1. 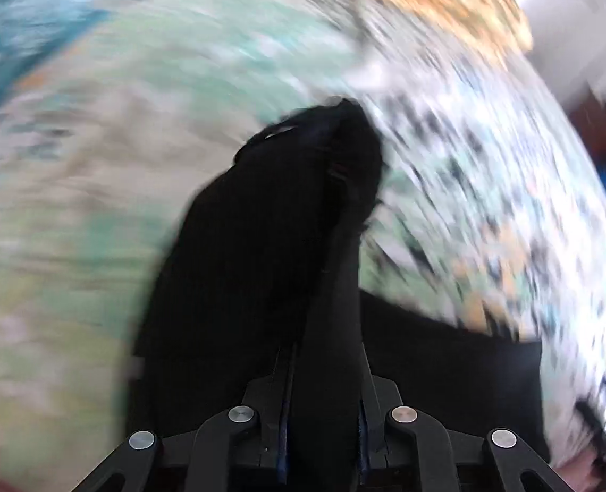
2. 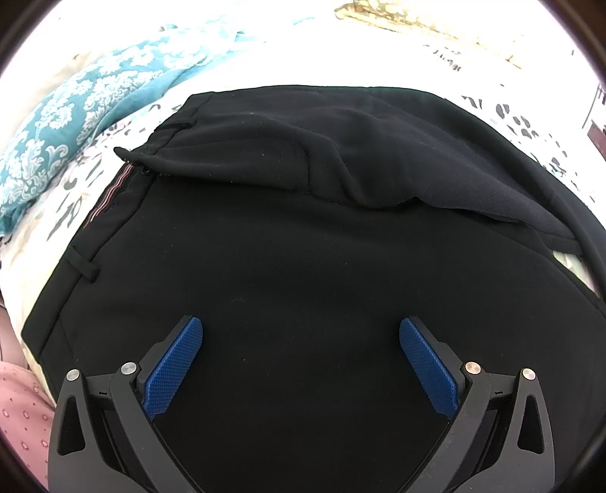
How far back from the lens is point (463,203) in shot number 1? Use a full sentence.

Point (463,203) in shot number 1 is at a depth of 43.6 cm.

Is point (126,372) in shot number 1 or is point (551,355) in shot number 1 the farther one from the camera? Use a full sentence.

Comparing how far point (126,372) in shot number 1 and point (551,355) in shot number 1 are from the camera, the farther is point (551,355) in shot number 1.

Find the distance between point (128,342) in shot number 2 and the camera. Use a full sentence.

Point (128,342) in shot number 2 is at a depth of 9.1 cm.

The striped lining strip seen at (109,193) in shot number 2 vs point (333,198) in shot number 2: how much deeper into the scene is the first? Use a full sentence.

Relative to point (333,198) in shot number 2, the striped lining strip seen at (109,193) in shot number 2 is further back by 2.9 cm.

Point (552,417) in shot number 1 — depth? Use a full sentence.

Point (552,417) in shot number 1 lies at roughly 30.0 cm from the camera.

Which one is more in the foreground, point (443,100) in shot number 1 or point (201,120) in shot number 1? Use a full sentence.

Of point (443,100) in shot number 1 and point (201,120) in shot number 1, nearest the camera position is point (201,120) in shot number 1.

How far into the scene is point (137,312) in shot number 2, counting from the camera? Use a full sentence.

The distance between the lens and point (137,312) in shot number 2 is 9.9 cm.

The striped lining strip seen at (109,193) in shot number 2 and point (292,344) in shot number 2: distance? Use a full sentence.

The actual distance between the striped lining strip seen at (109,193) in shot number 2 and point (292,344) in shot number 2 is close to 20.3 cm.

